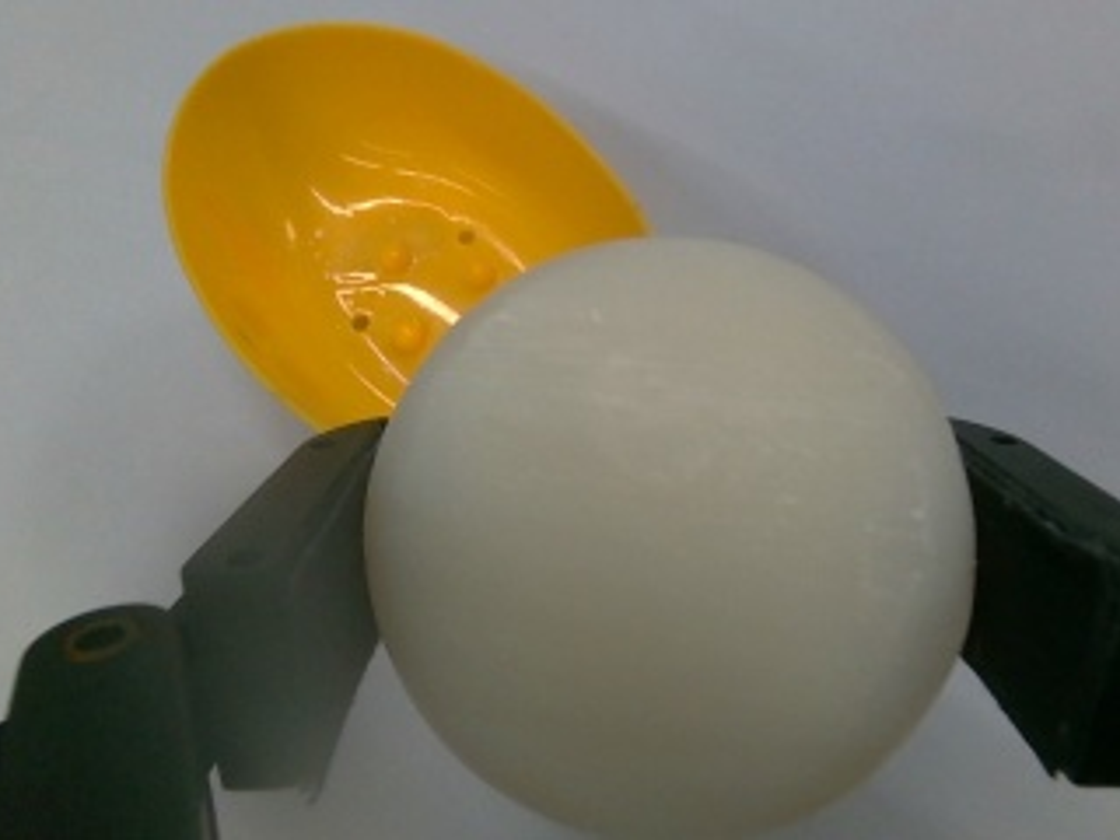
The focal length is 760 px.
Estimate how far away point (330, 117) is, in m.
0.173
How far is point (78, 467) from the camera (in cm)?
20.0
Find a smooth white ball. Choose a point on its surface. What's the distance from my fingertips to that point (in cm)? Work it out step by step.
Where the fingertips would meet: pixel (647, 463), depth ≈ 11.2 cm
Smooth white ball: pixel (673, 526), depth ≈ 7.1 cm
Forward = object depth - fingertip depth = 7.1 - 11.2 = -4.1 cm
Right of the fingertips ≈ -0.1 cm
Down from the fingertips ≈ 0.3 cm
Total distance = sqrt(forward^2 + right^2 + down^2) = sqrt((-4.1)^2 + (-0.1)^2 + 0.3^2) = 4.1 cm
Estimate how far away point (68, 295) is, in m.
0.217
